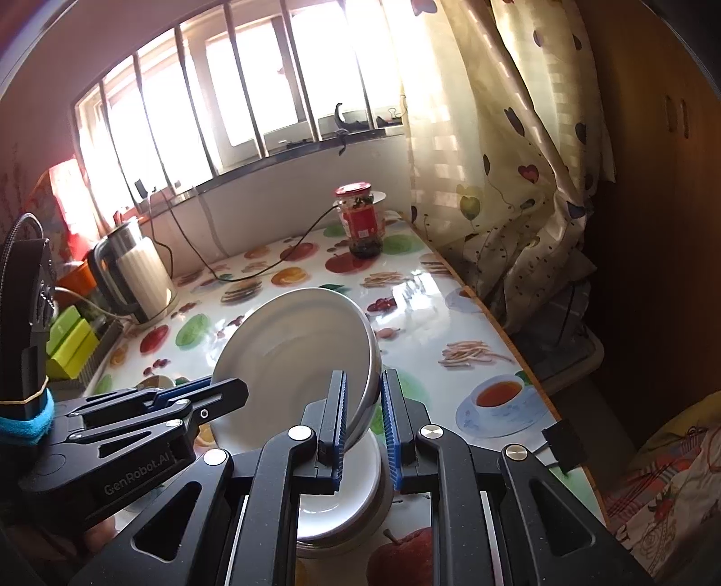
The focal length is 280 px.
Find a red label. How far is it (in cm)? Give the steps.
Location: (361, 222)
Edge pixels: (348, 227), (376, 219)
Size in the image = sqrt((376 - 348)^2 + (227 - 219)^2) = 29 px
True size: about 5.2 cm
Distance = focal length * true size / size in the image = 280 * 5.2 / 29 = 50.2 cm
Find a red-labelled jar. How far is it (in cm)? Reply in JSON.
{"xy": [354, 198], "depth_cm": 45.3}
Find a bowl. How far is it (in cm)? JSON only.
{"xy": [286, 350], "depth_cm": 16.6}
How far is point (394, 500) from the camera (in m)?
0.19
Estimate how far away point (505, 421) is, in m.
0.22
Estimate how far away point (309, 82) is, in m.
0.50
